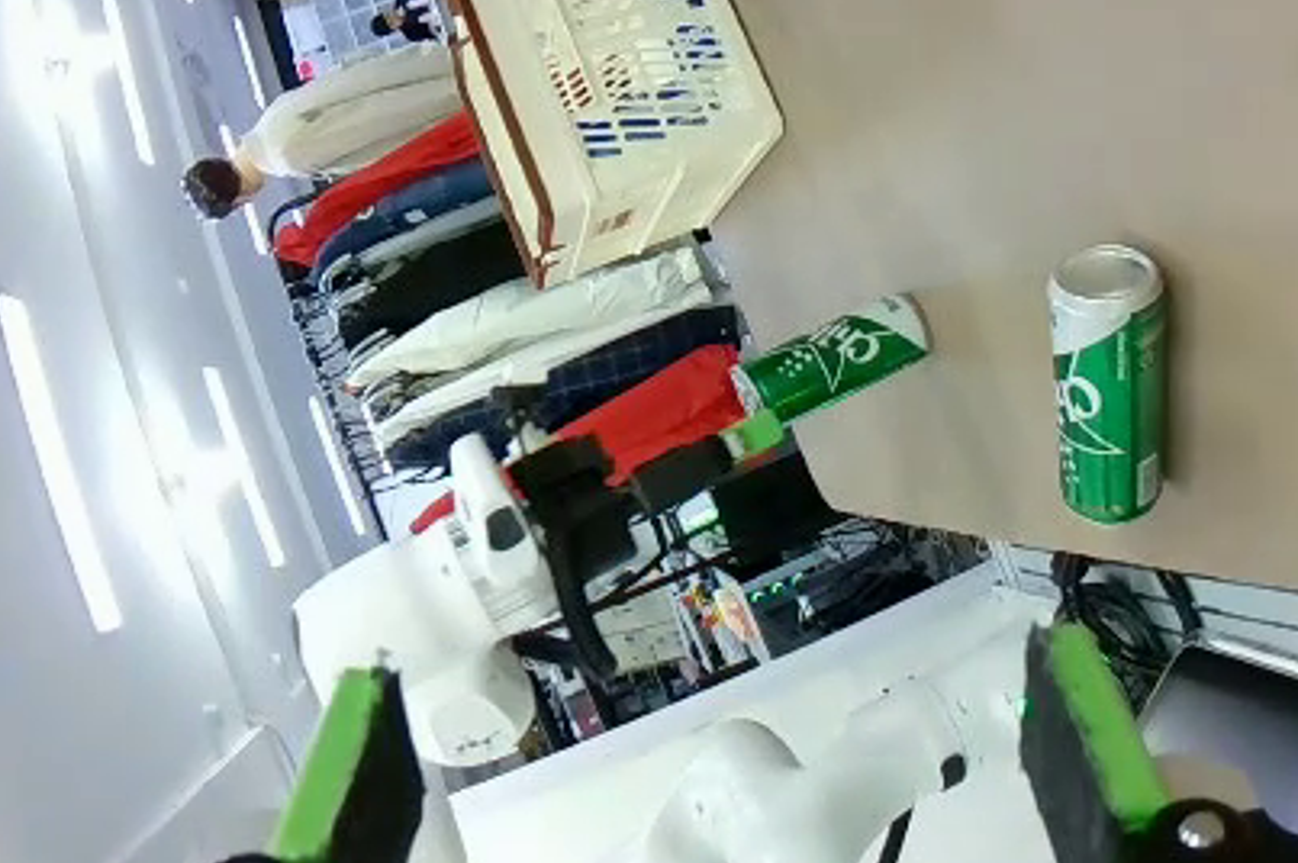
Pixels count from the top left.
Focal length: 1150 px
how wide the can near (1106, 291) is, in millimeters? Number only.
50
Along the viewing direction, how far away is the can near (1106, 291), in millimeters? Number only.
518
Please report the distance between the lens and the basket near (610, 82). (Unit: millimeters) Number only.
880
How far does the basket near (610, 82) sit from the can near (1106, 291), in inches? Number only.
19.0
